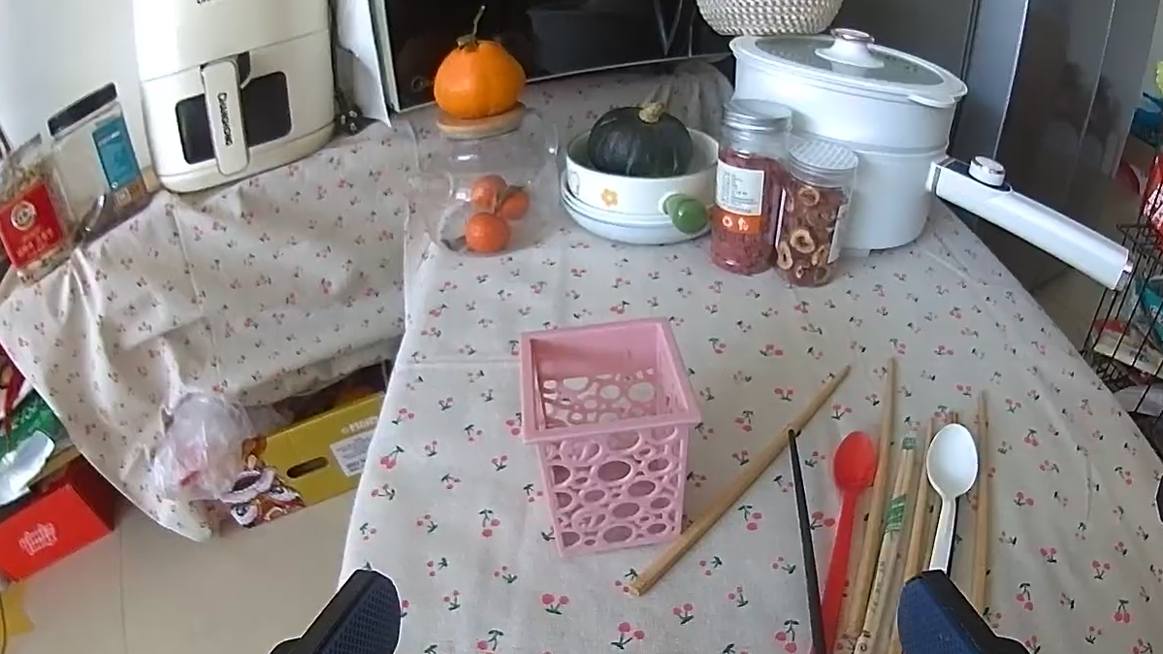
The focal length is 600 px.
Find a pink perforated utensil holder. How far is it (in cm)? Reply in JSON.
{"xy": [609, 435], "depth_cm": 25.2}
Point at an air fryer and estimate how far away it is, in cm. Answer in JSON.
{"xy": [231, 51], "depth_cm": 40.4}
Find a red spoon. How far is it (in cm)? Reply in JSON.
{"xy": [842, 527], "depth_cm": 32.7}
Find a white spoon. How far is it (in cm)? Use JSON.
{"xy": [949, 478], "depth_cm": 34.2}
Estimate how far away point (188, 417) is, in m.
0.501
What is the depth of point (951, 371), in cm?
43.6
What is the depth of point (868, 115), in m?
0.436
